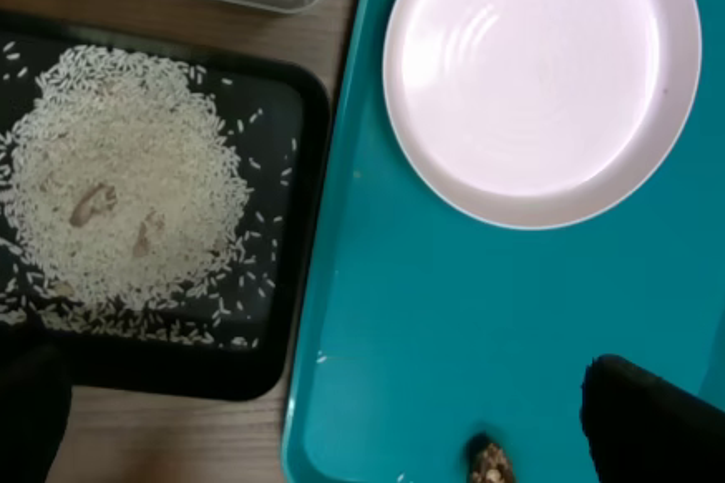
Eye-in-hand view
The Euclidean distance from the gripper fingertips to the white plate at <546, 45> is 11.0 inches.
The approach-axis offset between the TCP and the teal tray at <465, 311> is 8.0 inches.
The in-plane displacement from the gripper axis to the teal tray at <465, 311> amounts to 3.4 inches to the right and 5.9 inches down.
